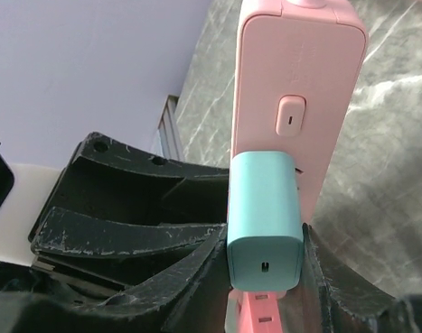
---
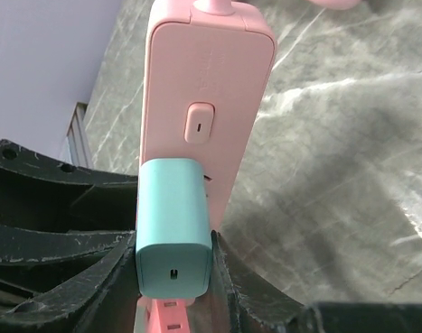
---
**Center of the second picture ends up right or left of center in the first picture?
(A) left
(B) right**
B

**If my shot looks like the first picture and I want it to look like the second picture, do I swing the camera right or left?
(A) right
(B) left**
A

